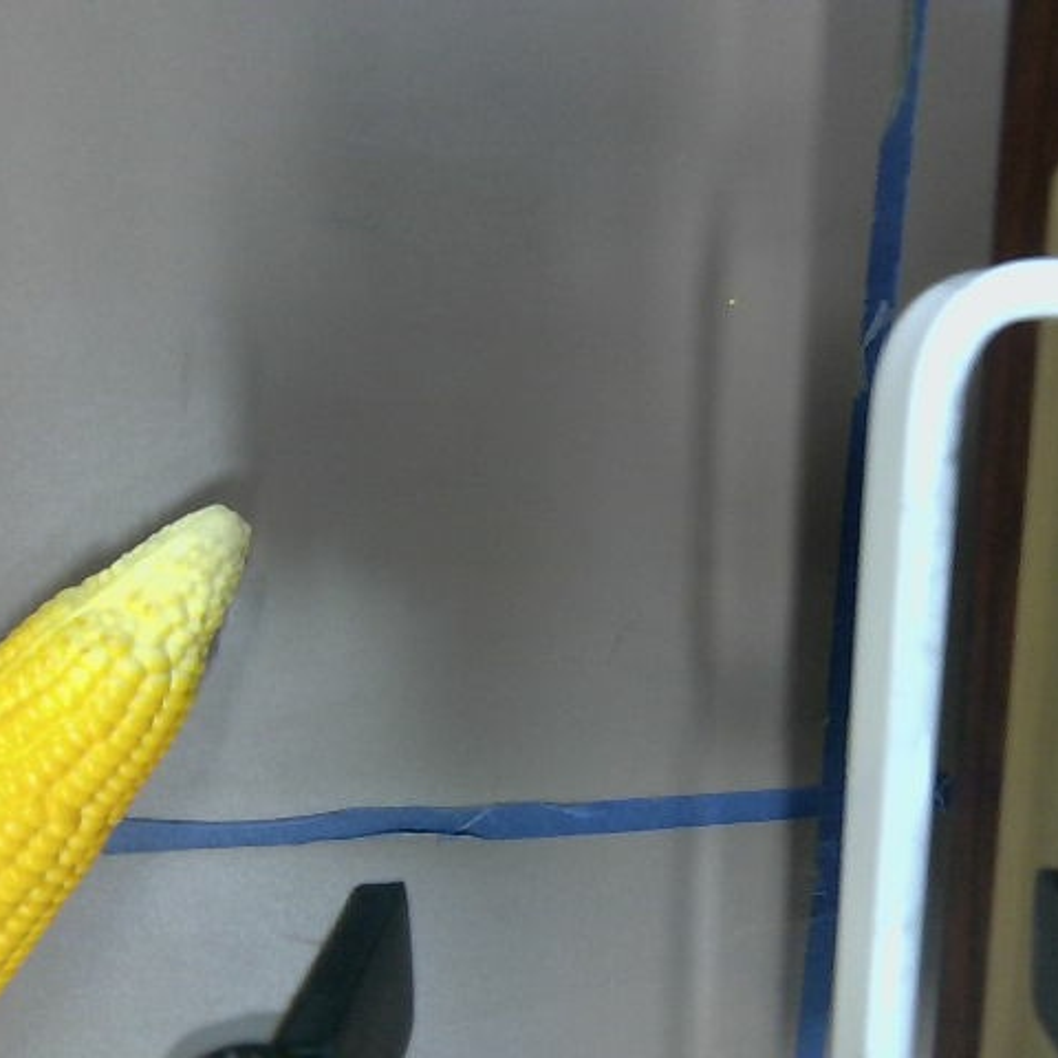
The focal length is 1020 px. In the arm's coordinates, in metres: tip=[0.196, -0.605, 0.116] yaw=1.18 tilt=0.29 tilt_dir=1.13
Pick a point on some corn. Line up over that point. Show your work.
Corn: pixel (51, 732)
Going straight down, the gripper lands at: (549, 683)
Offset right in the image ≈ -0.114 m
Offset up in the image ≈ 0.011 m (measured in the arm's xy plane; from this camera angle, the point appears below the landing spot)
Image right, in the arm's axes = (cos(yaw), sin(yaw)) = (cos(1.18), sin(1.18)) = (0.381, 0.925)
Image up, in the arm's axes = (-sin(yaw), cos(yaw)) = (-0.925, 0.381)
Move = offset right × image right + offset up × image up = -0.114 × (0.381, 0.925) + 0.011 × (-0.925, 0.381) = (-0.054, -0.101) m
New position = tip + move = (0.196, -0.605) + (-0.054, -0.101) = (0.142, -0.706) m
Distance to move = √((-0.054)² + (-0.101)²) = 0.115 m
Already lined up (within 0.02 m)? 0.115 ≥ 0.02, so no
